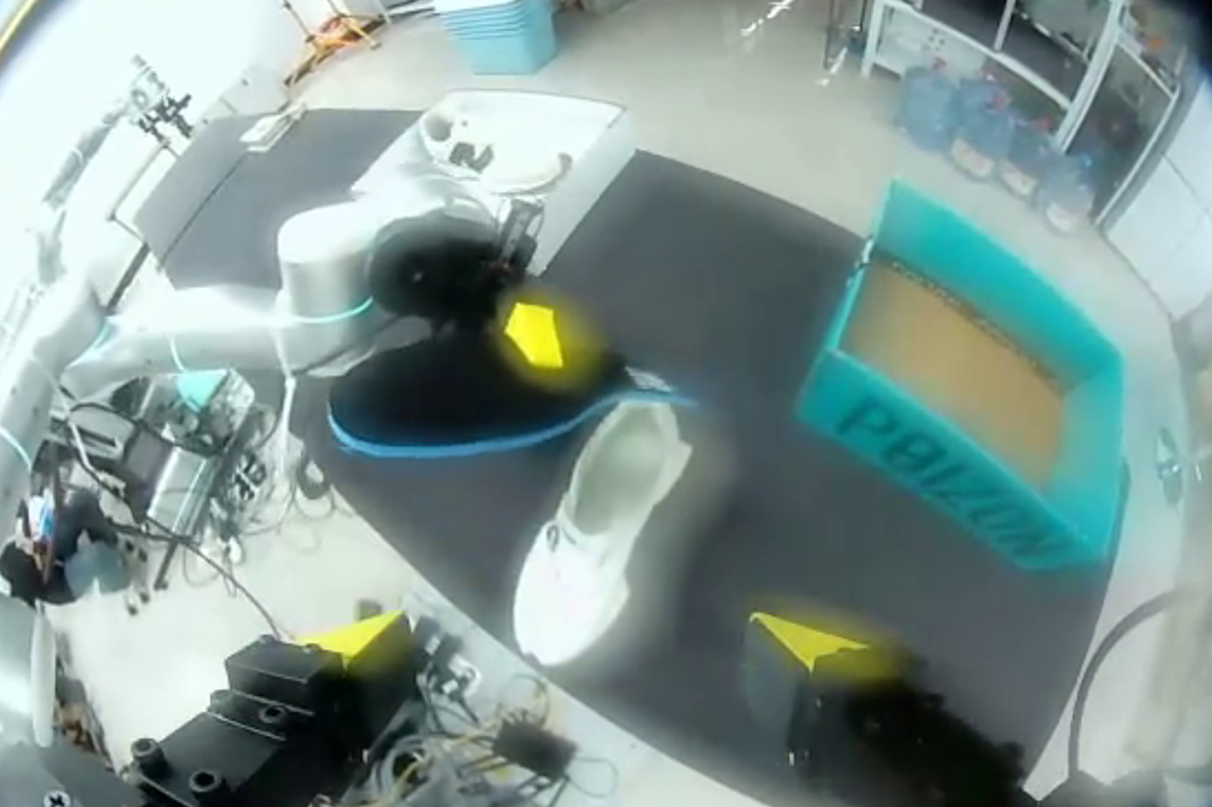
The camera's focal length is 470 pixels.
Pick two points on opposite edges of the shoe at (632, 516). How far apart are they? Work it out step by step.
Actual span ≈ 26.6 cm
Opposite edges: (558, 664), (678, 425)
Span in the image = √((678 - 558)² + (664 - 425)²) = 267 px
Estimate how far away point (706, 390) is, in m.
0.523
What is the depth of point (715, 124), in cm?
163.9
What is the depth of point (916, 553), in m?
0.425
